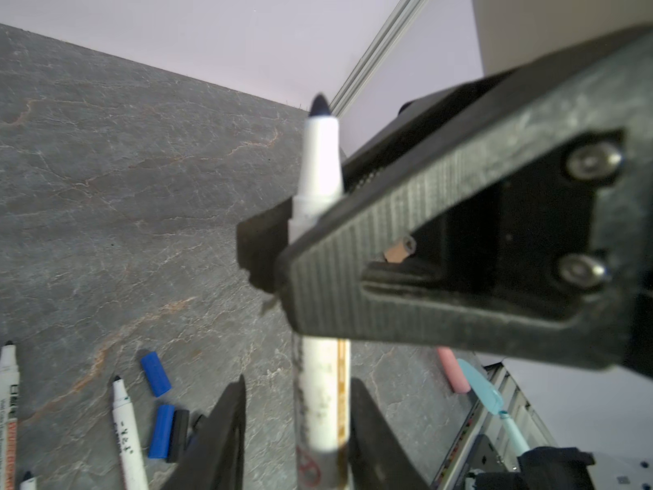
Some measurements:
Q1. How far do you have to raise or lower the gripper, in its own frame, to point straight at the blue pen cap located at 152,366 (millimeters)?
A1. 110 millimeters down.

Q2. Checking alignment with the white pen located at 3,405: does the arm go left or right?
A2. Left.

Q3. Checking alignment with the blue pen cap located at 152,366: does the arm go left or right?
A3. Left.

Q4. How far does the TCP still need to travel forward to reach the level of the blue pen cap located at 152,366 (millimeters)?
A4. 108 millimeters.

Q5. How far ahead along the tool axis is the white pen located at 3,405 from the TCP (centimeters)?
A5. 5.8 centimeters.

